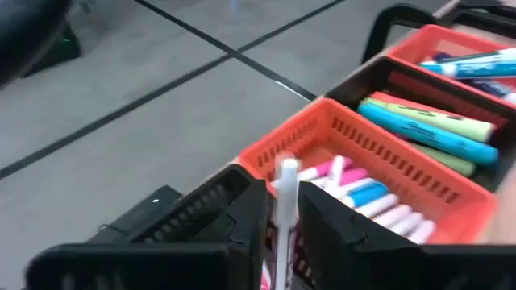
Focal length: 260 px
[request] by how far is the white-bodied marker at pixel x=391, y=217 above or below the gripper axis in the wrist cam image
No need to be exact.
[reply] Estimate: 73 mm down.
[request] is the white-bodied marker at pixel x=391, y=217 on the gripper's right side
Reply YES or NO.
[reply] YES.
[request] State the lateral offset of the blue marker at pixel x=468, y=149 with respect to the gripper tips. No need to be exact.
[reply] I'd say 173 mm right.
[request] How far ahead of your fingertips is the blue marker at pixel x=468, y=149, counting only the way the gripper faces? No need to be exact.
[reply] Something like 117 mm.
[request] How far ahead of the fingertips is the white-bodied marker at pixel x=391, y=217, measured along the gripper's pointing direction? No need to be exact.
[reply] About 88 mm.
